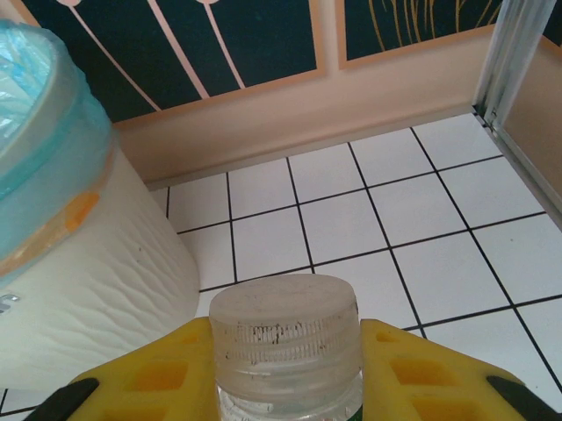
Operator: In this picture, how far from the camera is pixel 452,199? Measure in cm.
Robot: 45.6 centimeters.
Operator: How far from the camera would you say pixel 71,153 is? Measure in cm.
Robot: 22.0 centimeters.
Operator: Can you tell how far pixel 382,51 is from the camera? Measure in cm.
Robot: 48.0 centimeters.
